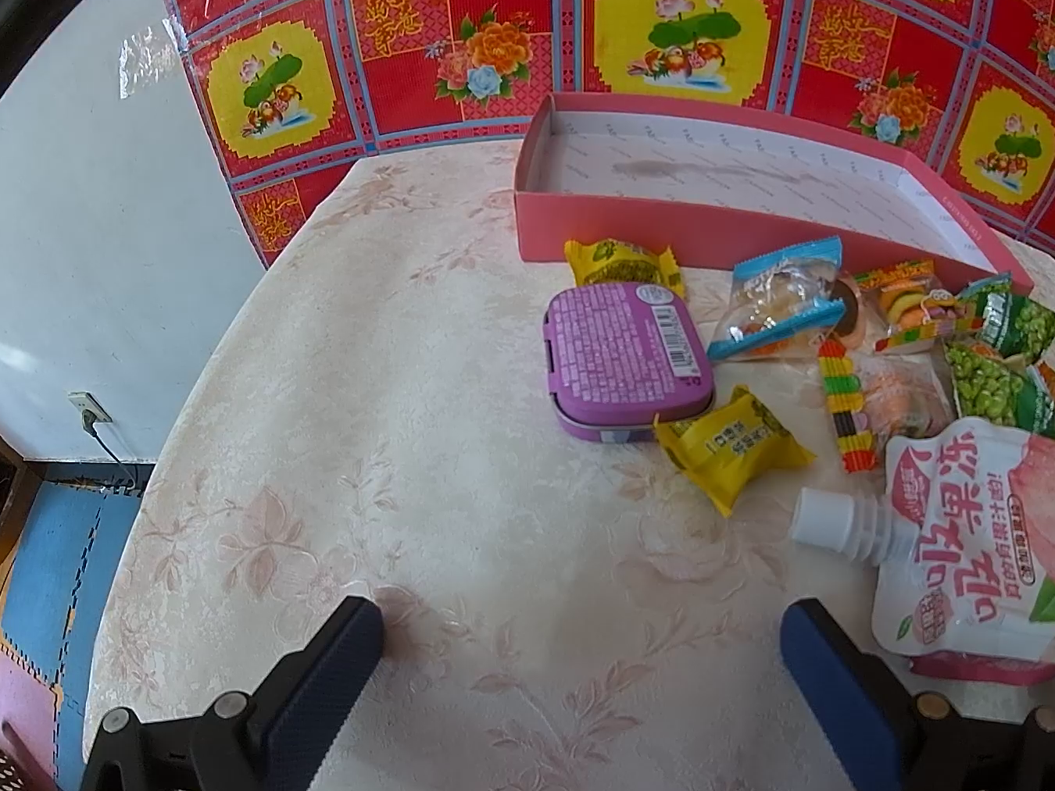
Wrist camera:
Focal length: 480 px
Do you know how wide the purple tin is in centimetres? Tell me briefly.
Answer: Something like 4.7cm.
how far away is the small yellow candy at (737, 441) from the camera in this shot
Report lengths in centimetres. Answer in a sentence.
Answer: It's roughly 12.2cm from the lens.
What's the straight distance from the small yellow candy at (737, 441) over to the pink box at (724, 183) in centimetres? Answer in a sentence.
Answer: They're about 19.6cm apart.
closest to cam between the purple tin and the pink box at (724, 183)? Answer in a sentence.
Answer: The purple tin is closer to the camera.
